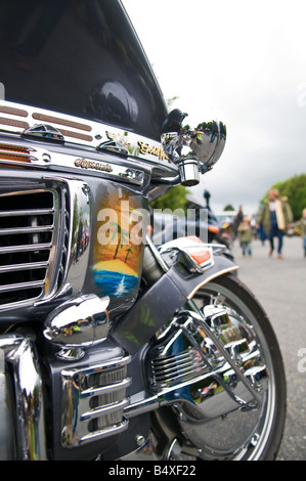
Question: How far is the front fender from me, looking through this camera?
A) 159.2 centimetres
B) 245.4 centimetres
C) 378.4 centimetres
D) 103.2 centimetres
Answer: D

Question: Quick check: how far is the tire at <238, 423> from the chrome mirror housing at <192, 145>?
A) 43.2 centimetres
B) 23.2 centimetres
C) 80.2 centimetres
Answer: C

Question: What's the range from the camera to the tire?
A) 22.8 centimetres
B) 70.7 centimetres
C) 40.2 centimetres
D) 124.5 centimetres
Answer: D

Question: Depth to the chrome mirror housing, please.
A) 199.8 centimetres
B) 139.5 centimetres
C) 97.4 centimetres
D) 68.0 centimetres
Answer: C

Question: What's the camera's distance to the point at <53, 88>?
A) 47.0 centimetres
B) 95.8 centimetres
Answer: B

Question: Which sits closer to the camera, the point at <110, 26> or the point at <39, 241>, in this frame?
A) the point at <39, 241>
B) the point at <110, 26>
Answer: A

